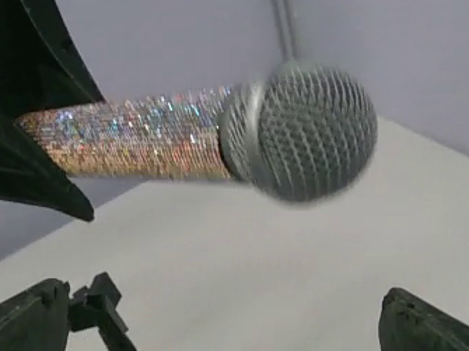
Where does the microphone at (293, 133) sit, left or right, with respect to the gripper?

right

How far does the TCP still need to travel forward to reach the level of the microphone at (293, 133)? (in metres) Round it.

around 0.06 metres

